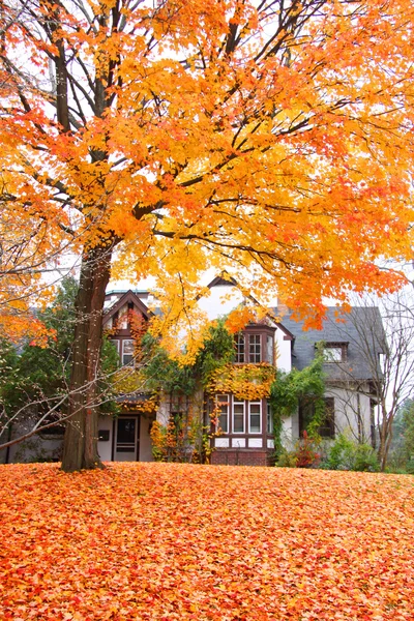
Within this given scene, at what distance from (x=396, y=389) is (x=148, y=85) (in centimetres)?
1584

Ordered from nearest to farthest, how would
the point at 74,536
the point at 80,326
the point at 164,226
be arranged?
the point at 74,536 < the point at 80,326 < the point at 164,226

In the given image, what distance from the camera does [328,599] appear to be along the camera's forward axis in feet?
18.7

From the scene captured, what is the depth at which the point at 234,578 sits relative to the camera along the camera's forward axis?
19.6ft

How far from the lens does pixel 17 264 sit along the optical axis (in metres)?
4.45

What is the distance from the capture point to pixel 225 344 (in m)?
21.8

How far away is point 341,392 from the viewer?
2291 cm

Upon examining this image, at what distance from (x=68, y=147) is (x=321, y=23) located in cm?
425

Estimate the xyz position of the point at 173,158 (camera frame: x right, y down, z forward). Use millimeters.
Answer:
(-527, -2376, 8719)

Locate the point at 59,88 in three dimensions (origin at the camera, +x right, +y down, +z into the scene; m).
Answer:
(-2.70, -4.07, 10.20)

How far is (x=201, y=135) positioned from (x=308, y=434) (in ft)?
52.7

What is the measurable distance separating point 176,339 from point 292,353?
839cm

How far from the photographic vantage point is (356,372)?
22875 mm

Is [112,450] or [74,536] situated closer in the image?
[74,536]

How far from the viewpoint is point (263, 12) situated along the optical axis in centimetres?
867

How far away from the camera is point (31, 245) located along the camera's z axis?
7219mm

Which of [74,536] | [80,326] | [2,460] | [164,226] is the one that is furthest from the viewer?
[2,460]

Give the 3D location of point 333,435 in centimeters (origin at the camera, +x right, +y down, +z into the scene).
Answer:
(515, 507, 2261)

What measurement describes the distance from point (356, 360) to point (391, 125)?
1623cm

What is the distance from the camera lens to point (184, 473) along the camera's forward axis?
11.4m

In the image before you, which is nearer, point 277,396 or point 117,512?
point 117,512

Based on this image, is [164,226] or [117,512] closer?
[117,512]

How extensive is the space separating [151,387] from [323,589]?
16.2 metres
